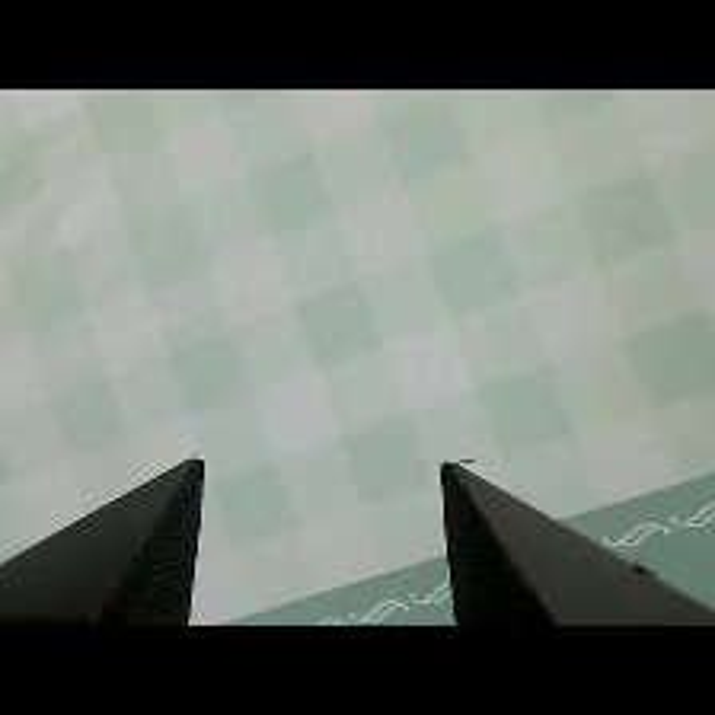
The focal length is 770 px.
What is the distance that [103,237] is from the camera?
44.7cm

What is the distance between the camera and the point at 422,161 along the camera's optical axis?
0.41m

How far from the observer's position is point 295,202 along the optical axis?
425 mm

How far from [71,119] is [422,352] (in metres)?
0.25

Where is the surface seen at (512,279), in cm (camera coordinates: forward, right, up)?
(40.3, 9.4, 4.8)

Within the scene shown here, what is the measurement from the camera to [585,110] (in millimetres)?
396

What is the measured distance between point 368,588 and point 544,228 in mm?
214

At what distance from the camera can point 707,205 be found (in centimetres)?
38.5

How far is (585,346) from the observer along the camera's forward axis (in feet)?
1.30

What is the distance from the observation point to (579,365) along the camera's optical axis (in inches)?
15.63

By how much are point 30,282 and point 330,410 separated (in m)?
0.20

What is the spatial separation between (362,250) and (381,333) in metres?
0.05

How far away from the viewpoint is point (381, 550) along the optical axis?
1.364 ft

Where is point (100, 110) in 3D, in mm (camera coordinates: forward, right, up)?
(448, -136, 152)

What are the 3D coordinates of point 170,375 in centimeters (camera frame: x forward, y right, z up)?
(43.9, -9.3, -0.3)

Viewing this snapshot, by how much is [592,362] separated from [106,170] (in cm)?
29.3

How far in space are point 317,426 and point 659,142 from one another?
230 mm

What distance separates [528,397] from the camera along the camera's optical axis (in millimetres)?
402
